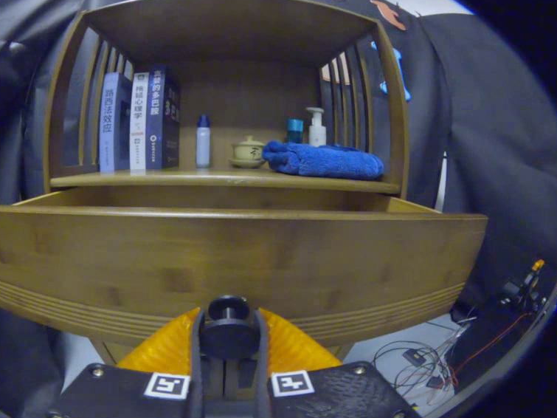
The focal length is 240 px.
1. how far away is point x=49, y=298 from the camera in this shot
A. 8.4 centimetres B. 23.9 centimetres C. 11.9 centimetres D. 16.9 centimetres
C
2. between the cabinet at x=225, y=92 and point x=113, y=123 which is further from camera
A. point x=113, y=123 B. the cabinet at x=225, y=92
B
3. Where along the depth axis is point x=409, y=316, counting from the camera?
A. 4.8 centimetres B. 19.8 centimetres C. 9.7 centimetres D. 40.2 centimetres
B
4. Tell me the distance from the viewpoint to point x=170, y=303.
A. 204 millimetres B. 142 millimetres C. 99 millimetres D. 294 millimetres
B
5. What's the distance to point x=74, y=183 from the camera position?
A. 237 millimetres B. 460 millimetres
A
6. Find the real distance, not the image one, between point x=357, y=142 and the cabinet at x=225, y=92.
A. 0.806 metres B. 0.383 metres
B
